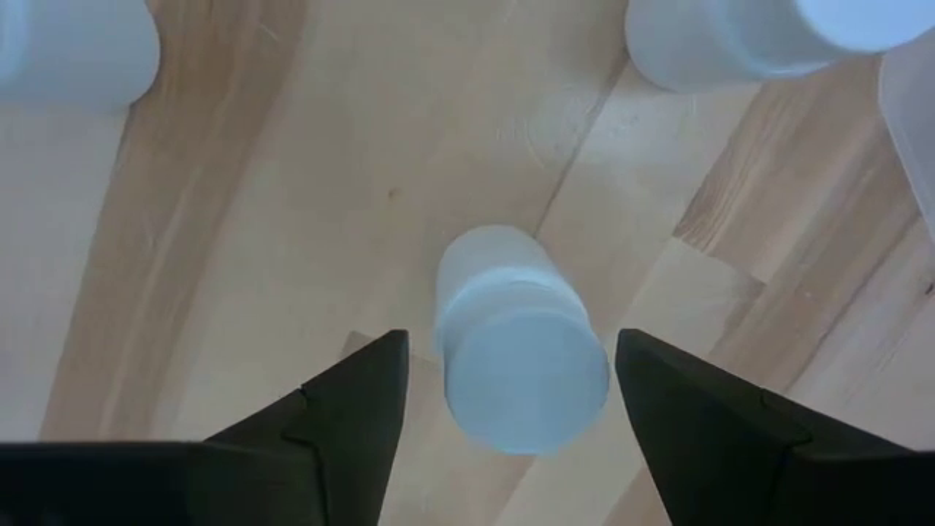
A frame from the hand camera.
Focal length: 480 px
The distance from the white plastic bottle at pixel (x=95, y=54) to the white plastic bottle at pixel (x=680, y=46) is 5.8 inches.
